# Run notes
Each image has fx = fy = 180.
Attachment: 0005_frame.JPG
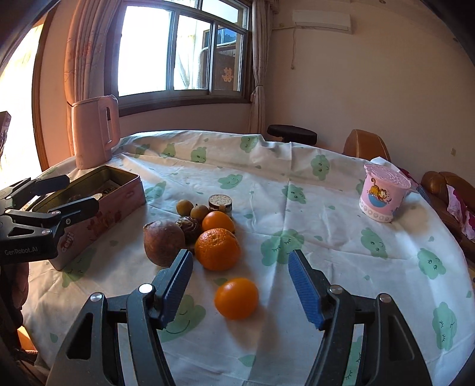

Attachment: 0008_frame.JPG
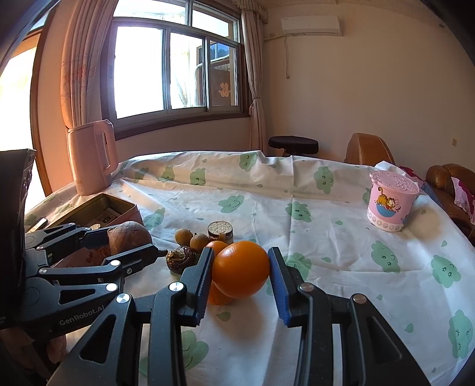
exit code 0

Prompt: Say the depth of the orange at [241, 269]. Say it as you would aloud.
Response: ten centimetres

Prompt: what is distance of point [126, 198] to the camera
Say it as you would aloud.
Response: thirty-eight centimetres

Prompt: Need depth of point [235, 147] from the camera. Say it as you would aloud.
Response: two hundred sixteen centimetres

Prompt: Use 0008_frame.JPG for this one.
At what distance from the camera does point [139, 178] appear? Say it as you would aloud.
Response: forty-five centimetres

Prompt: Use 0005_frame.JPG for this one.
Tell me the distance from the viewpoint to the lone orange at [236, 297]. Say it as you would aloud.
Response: thirteen centimetres

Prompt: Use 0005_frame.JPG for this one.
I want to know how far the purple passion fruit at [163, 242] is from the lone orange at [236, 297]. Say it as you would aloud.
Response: eight centimetres

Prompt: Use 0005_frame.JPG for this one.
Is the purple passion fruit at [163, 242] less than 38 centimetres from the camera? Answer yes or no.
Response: yes

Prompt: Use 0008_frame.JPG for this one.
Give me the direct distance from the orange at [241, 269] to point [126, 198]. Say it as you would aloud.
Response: forty centimetres

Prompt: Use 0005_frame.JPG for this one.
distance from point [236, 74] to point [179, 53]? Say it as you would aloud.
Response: ninety-two centimetres

